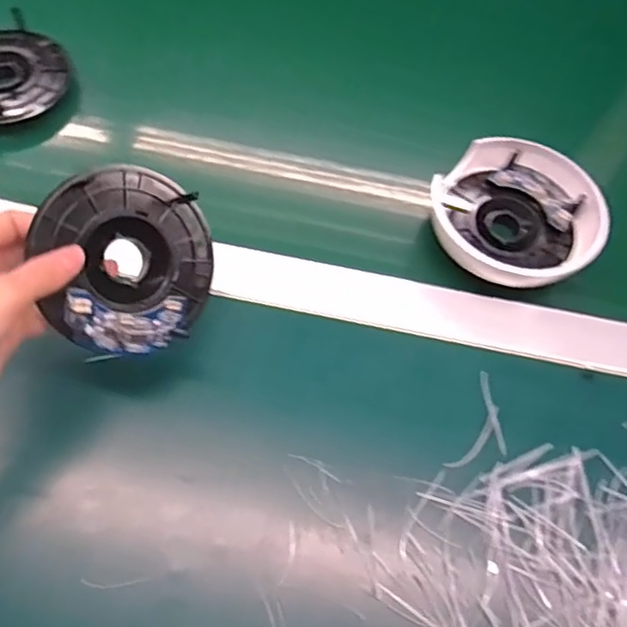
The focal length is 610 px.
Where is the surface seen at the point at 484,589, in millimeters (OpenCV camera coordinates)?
(95, 153, 341)

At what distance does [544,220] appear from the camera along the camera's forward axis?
44.7 centimetres

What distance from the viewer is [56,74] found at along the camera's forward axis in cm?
47.6

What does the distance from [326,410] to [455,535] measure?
0.331 feet

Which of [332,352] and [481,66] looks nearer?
[332,352]

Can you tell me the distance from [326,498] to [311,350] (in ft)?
0.286

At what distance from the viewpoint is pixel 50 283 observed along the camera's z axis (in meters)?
0.301

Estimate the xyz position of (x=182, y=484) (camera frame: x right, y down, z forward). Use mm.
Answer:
(-77, 100, 354)

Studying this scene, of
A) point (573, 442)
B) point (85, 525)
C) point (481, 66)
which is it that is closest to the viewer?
point (85, 525)

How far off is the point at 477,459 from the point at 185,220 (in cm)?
22.5

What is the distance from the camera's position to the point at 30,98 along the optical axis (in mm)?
464

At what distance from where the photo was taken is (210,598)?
323mm

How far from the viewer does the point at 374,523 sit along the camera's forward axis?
0.350m

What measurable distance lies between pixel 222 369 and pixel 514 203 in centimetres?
24.9

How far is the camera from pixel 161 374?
376 mm

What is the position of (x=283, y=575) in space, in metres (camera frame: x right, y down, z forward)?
(-0.016, 0.143, 0.333)

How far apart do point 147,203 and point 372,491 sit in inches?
8.24

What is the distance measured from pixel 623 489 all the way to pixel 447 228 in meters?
0.196

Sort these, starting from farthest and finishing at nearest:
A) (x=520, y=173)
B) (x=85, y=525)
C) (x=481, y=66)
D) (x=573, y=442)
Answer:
(x=481, y=66), (x=520, y=173), (x=573, y=442), (x=85, y=525)

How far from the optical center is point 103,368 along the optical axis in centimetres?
37.5

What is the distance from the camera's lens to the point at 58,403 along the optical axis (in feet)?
1.195

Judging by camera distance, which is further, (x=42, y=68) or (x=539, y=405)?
(x=42, y=68)
